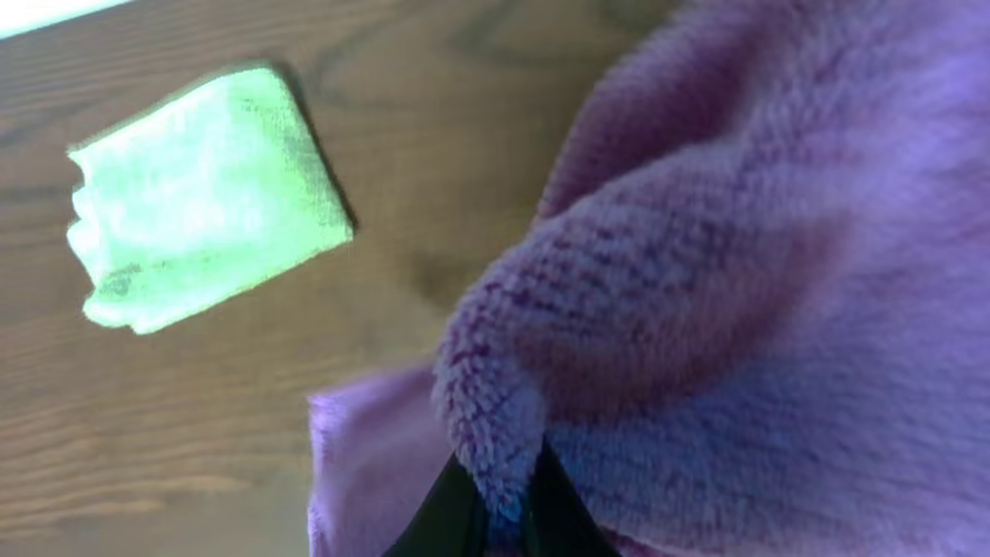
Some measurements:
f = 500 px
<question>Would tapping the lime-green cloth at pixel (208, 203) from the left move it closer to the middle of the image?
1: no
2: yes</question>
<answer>2</answer>
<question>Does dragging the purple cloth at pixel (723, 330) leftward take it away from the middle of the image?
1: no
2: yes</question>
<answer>1</answer>
